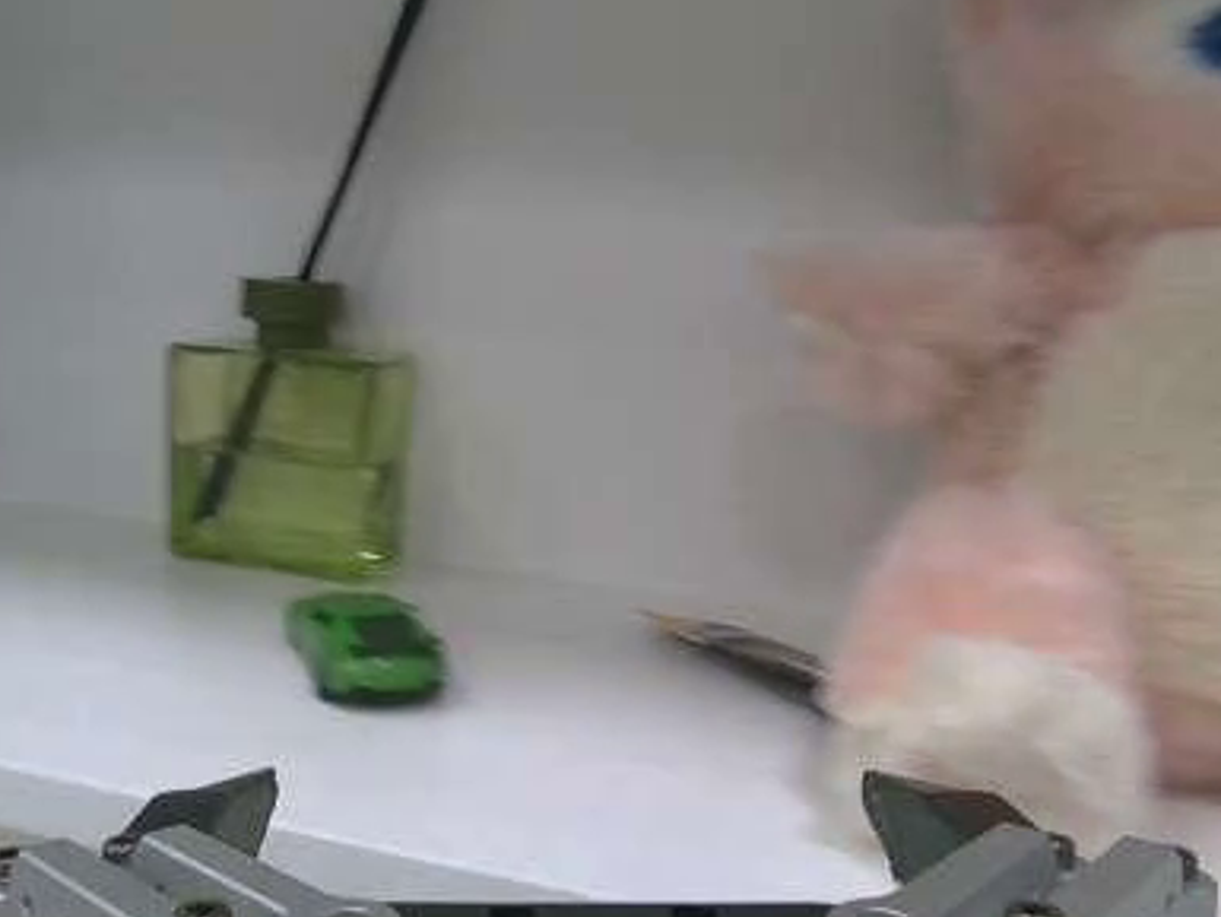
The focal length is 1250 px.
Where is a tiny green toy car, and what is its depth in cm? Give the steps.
Position in the image: (363, 645)
Edge pixels: (296, 650), (442, 650)
Size in the image = 442 - 296 = 146 px
Physical size: about 4.6 cm
Depth = focal length * physical size / size in the image = 1250 * 4.6 / 146 = 39.4 cm
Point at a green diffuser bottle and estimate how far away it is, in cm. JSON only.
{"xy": [290, 455], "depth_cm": 49.5}
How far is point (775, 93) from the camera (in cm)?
45.0
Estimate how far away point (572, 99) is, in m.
0.473
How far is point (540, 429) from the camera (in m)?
0.504
